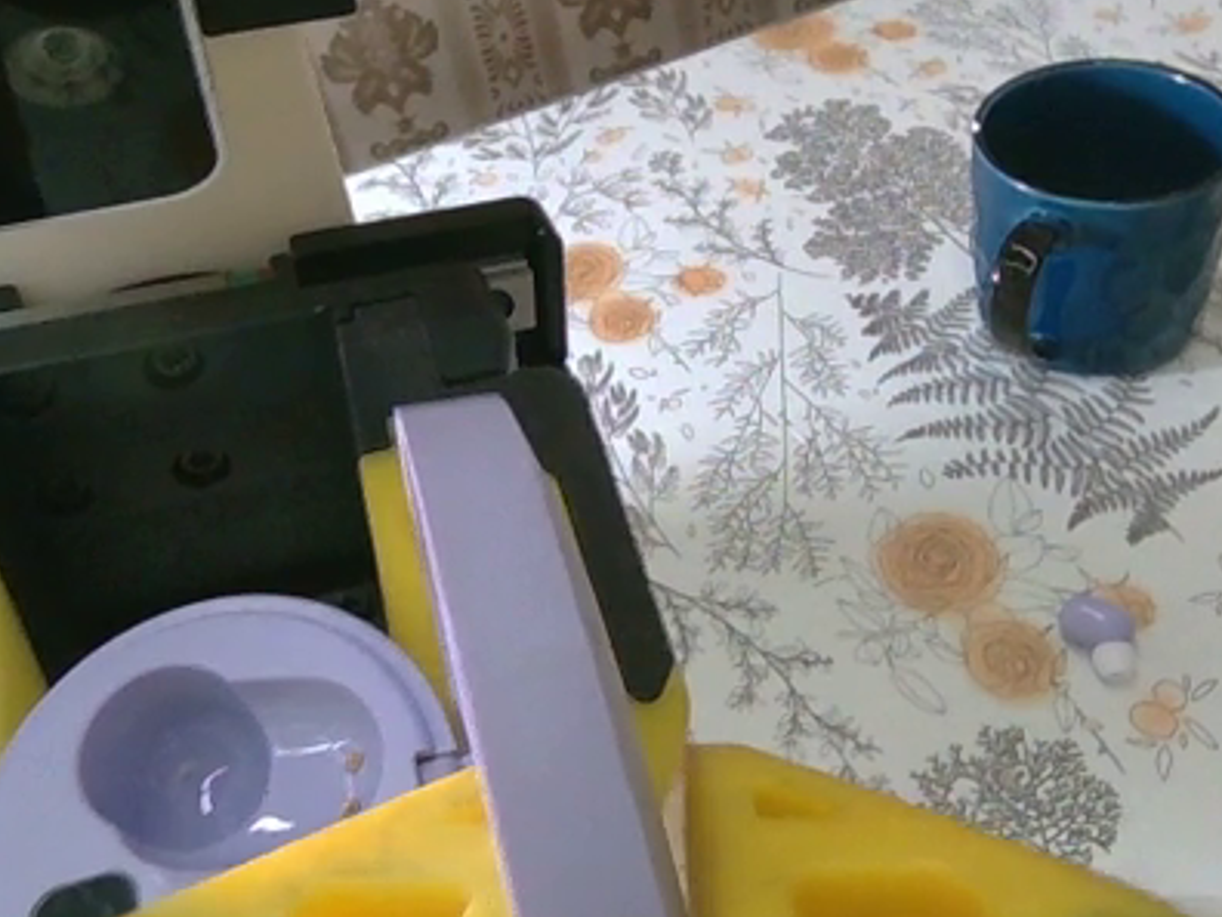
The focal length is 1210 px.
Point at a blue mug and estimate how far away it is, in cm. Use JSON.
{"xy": [1106, 208], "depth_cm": 38.3}
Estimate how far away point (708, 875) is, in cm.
7.0
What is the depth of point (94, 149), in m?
0.107
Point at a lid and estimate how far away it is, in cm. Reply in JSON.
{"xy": [553, 720], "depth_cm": 6.8}
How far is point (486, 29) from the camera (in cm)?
70.3
